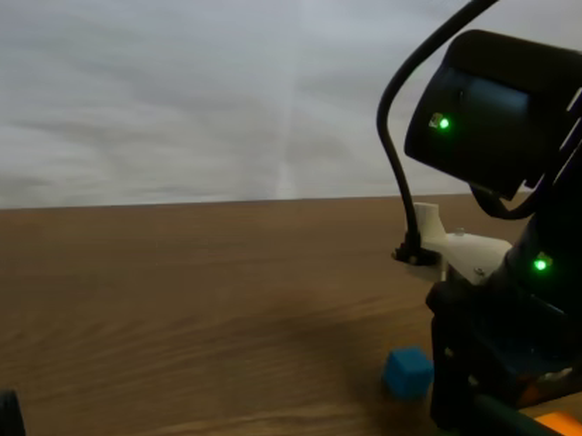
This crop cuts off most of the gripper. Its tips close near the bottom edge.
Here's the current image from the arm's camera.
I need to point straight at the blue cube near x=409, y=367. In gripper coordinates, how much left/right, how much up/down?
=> Right by 4.6 inches; down by 6.1 inches
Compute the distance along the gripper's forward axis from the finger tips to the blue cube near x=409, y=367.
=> 8.1 inches
